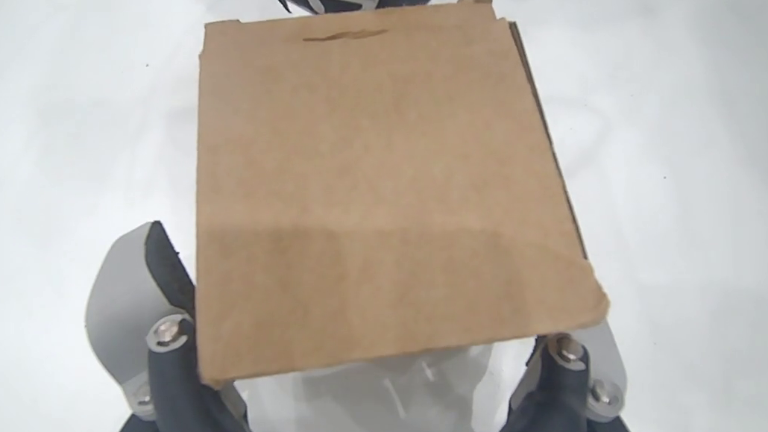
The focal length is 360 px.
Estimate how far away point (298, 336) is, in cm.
6.5
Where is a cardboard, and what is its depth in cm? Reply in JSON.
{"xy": [382, 192], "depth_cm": 7.7}
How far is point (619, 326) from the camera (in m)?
0.143
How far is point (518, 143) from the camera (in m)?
0.081
